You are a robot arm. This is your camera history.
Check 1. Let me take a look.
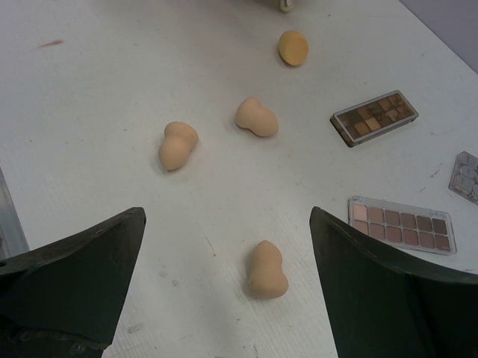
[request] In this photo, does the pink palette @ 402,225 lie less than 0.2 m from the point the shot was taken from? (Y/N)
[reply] N
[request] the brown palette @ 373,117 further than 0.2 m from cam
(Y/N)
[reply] Y
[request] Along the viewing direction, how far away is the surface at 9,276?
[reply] around 0.064 m
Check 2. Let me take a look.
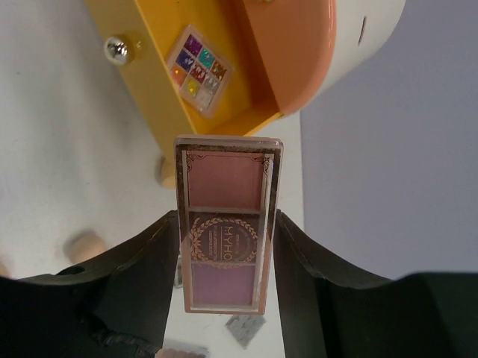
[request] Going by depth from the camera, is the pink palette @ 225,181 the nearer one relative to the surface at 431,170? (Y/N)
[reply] Y
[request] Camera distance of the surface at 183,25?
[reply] around 0.299 m
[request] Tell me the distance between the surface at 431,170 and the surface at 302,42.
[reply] around 0.319 m
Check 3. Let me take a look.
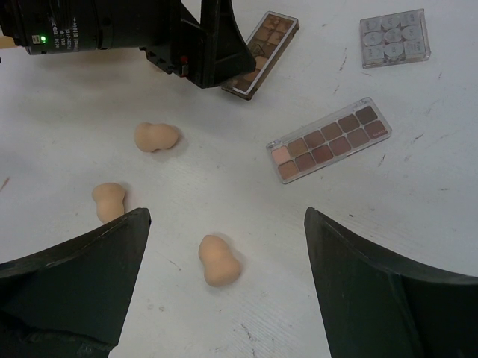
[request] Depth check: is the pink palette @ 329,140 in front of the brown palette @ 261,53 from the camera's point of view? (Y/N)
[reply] Y
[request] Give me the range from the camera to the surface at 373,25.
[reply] around 0.359 m
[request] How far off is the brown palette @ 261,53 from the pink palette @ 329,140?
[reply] around 0.157 m
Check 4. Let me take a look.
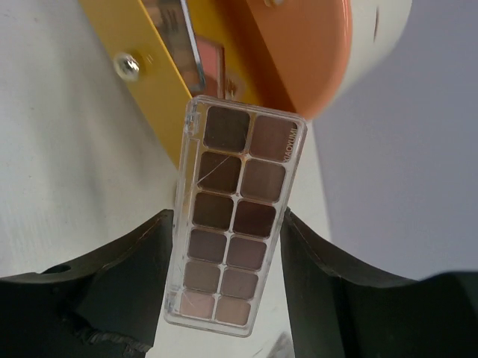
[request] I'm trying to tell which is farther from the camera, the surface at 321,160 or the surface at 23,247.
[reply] the surface at 321,160
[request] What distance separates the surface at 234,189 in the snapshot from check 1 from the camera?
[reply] around 0.342 m
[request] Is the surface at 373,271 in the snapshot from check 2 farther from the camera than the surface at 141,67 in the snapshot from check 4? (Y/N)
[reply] Y
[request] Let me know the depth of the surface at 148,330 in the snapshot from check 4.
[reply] around 0.105 m
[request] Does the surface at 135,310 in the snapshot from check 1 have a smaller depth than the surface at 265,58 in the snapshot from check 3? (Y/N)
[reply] Y
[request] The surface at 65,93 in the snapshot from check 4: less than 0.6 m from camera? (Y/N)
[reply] Y
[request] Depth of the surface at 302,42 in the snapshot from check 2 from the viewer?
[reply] around 0.237 m
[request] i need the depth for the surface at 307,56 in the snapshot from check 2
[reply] around 0.242 m
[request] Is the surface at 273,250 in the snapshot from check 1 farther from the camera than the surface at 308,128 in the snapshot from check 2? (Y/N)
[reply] N
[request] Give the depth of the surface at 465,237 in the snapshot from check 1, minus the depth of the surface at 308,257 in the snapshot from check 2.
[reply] 0.275 m
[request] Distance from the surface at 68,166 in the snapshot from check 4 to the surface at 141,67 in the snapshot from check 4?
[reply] around 0.158 m
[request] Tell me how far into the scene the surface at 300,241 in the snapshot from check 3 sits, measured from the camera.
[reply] around 0.312 m
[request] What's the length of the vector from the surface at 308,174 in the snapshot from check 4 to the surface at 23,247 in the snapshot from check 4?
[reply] around 0.451 m
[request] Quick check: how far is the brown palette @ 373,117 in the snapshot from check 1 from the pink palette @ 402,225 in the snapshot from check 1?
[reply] around 0.157 m
